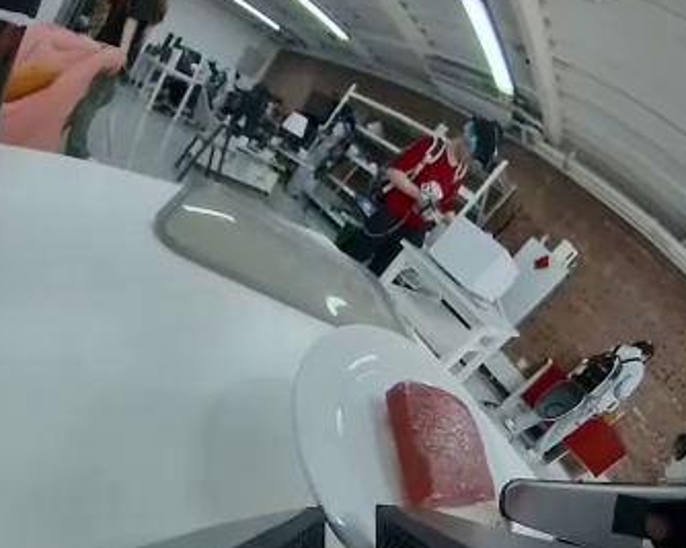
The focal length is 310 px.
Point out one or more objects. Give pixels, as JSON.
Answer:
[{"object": "meat", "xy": [436, 442]}]

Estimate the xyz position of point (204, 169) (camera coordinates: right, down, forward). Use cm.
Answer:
(-142.4, -113.2, 315.7)

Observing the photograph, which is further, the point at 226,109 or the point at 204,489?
the point at 226,109

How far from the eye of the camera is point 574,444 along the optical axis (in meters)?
2.274

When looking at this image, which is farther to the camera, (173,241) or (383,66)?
(383,66)

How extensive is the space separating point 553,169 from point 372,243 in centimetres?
317.3

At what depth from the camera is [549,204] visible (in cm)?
337.1

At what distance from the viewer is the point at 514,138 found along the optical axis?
142.57 inches

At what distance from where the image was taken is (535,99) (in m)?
3.109

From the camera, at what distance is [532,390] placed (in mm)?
2621

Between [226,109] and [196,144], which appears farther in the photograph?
[226,109]

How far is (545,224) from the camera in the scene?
131.91 inches

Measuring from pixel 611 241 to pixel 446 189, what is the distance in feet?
8.972

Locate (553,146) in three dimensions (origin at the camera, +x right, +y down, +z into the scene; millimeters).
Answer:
(2494, -1666, 3366)

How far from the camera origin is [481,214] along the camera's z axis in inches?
147.01

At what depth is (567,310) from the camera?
301.3 centimetres

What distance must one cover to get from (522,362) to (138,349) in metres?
3.840

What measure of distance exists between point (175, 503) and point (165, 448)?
29 mm
